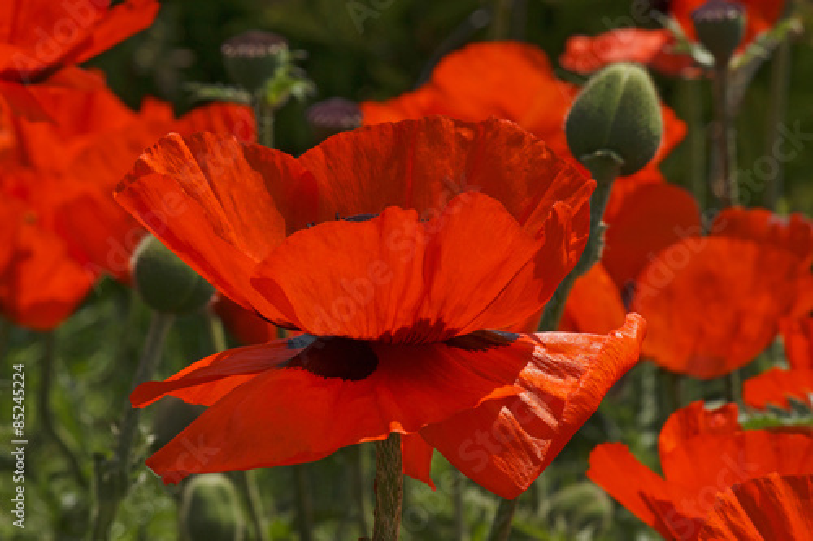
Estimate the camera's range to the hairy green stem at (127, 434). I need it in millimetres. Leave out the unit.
586
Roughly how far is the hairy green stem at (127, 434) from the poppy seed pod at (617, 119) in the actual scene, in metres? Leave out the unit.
0.174
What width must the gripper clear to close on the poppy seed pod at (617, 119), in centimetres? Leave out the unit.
2.7
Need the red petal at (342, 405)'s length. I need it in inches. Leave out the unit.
3.6
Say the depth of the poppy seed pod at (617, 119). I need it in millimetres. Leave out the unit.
562
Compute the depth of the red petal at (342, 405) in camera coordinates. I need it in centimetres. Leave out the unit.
45.7
